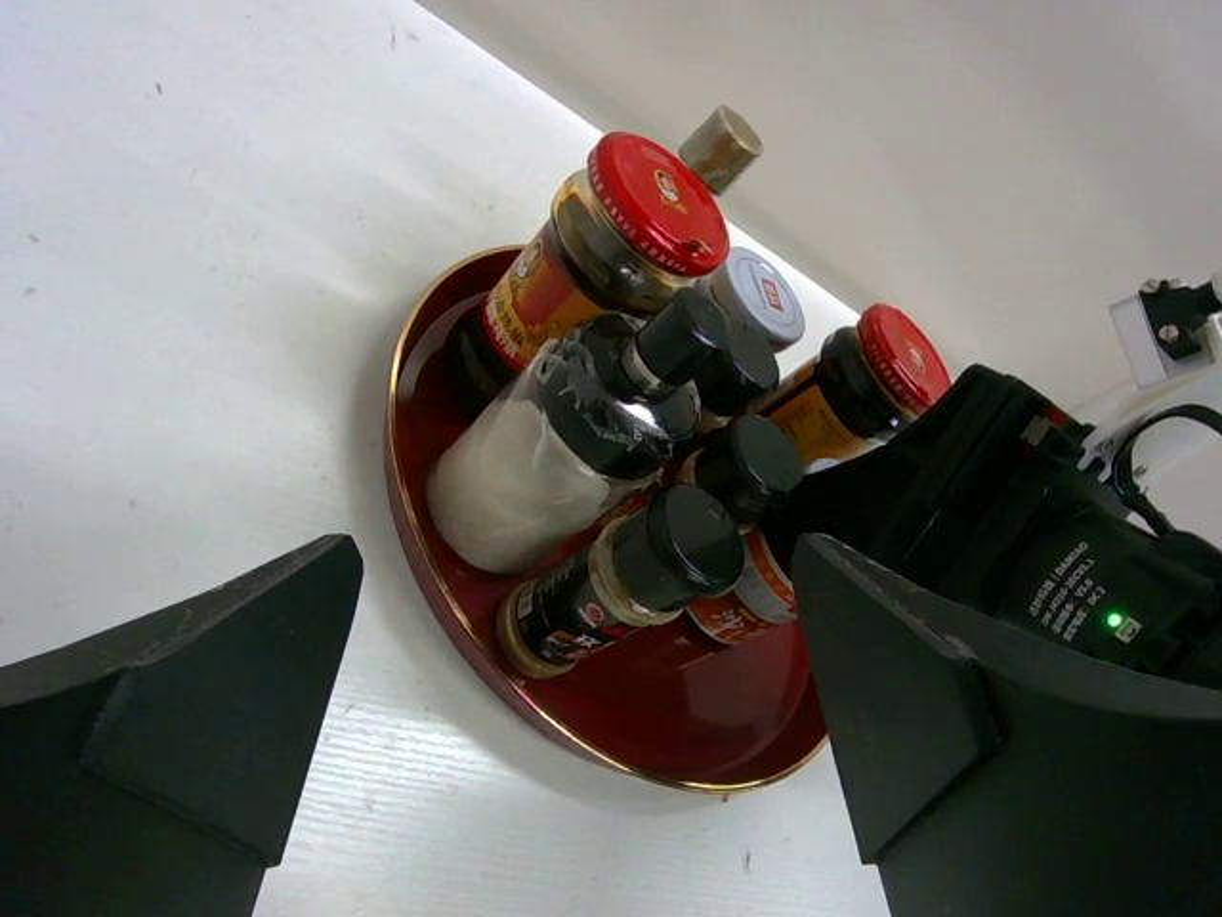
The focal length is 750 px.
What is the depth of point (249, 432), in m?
0.285
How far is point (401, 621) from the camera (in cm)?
28.6
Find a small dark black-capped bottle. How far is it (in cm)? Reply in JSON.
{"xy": [669, 554], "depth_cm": 23.4}
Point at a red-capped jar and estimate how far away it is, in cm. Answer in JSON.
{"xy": [634, 230], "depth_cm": 26.4}
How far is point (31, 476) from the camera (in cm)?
23.2
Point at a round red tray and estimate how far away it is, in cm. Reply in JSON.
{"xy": [732, 721], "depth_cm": 36.2}
